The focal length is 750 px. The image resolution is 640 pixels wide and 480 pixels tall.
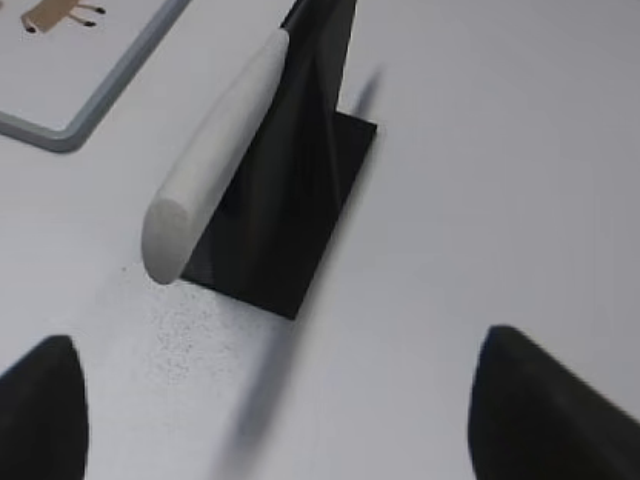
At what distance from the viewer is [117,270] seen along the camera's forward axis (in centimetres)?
40.9

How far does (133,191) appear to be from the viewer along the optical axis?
0.44m

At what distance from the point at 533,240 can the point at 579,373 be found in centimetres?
8.5

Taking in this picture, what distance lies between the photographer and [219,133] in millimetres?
283

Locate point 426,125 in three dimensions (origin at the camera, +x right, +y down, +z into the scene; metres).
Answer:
(0.070, -0.075, 0.499)

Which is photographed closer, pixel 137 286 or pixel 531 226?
pixel 137 286

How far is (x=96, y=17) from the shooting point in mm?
517

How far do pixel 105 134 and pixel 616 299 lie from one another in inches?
12.52

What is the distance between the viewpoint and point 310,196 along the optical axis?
438mm

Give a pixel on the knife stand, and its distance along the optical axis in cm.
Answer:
[290,202], 42.3 cm

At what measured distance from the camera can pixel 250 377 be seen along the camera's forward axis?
1.249 feet

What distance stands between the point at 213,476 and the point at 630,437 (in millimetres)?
289

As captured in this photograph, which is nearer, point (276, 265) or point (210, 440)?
point (210, 440)

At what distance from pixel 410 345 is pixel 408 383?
0.02 metres

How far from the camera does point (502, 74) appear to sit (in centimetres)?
53.5

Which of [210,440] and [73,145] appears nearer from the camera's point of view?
[210,440]

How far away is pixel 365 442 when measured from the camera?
36.8cm

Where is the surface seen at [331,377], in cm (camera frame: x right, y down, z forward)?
(0.6, 7.0, 38.6)
